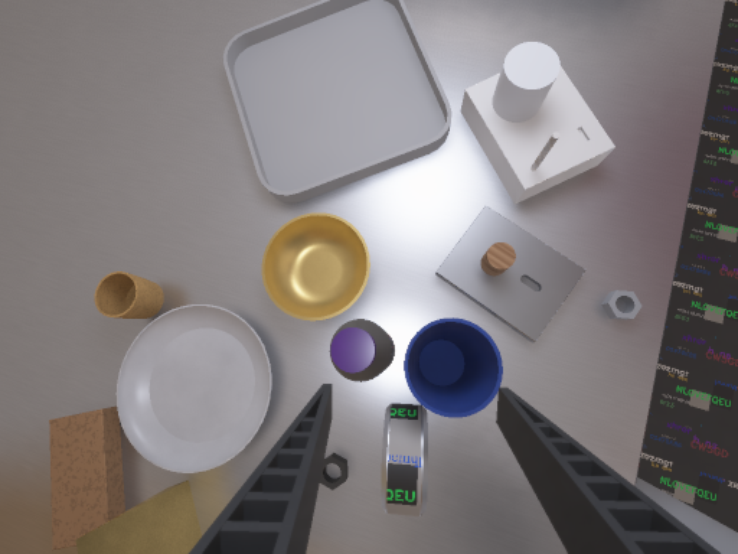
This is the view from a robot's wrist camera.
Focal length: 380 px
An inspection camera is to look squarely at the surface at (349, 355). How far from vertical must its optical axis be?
About 0 deg.

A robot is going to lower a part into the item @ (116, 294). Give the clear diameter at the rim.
About 4.2 cm.

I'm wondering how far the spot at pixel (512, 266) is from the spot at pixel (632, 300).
About 11.2 cm.

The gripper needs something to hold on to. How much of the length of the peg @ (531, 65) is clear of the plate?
About 4.9 cm.

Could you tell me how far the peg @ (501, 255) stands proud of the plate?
About 3.2 cm.

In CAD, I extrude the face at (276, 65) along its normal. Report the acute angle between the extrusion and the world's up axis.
About 0 deg.

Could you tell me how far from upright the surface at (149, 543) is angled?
About 12 deg.

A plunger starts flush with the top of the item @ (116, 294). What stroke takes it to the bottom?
About 3.9 cm.

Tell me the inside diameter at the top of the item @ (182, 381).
About 15.8 cm.

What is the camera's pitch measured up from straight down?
About 12 deg.

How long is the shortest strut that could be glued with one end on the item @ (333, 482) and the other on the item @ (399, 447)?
About 3.7 cm.

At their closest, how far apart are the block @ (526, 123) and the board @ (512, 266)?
About 2.3 cm.

